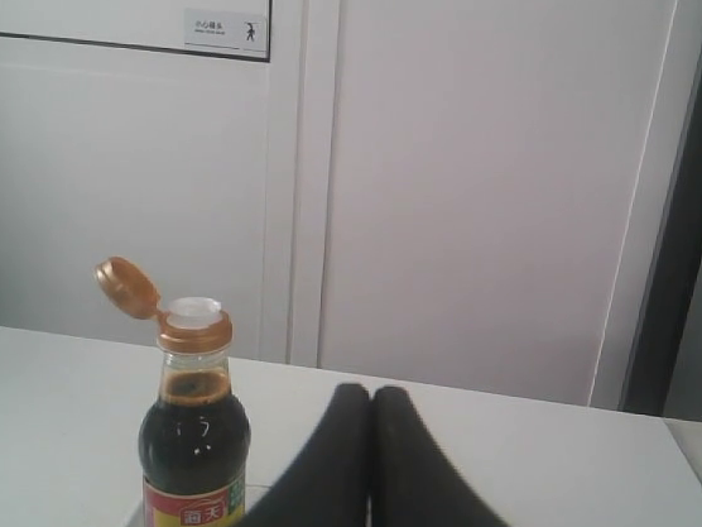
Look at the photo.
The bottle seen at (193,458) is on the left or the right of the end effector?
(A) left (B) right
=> A
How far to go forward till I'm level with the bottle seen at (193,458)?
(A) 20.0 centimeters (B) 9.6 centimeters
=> A
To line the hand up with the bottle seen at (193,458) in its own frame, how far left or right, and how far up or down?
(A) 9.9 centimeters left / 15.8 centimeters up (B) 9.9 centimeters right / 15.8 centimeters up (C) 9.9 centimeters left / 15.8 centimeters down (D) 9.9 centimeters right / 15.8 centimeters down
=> C
